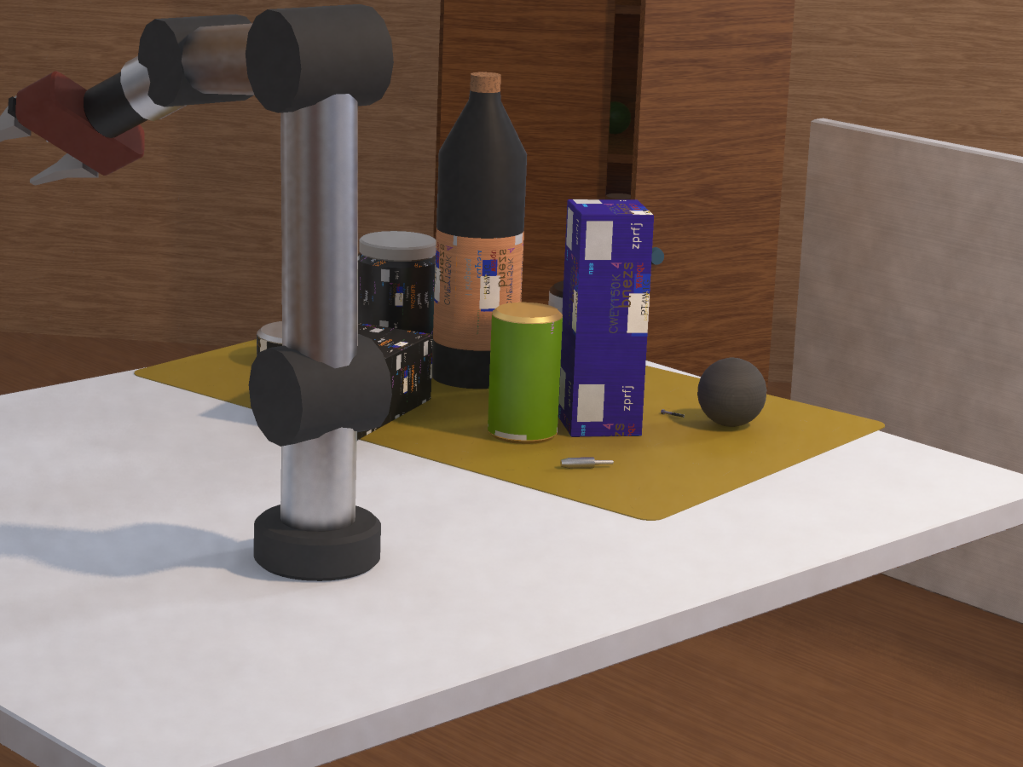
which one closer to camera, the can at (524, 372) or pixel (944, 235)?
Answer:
The can at (524, 372)
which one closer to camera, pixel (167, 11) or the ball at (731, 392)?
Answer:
The ball at (731, 392)
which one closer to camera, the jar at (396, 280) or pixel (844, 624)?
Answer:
The jar at (396, 280)
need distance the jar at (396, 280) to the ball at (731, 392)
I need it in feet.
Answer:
1.2 feet
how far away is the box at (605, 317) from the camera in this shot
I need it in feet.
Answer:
7.5 feet
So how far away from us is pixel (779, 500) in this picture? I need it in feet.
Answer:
7.1 feet
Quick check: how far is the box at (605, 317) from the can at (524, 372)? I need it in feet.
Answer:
0.3 feet
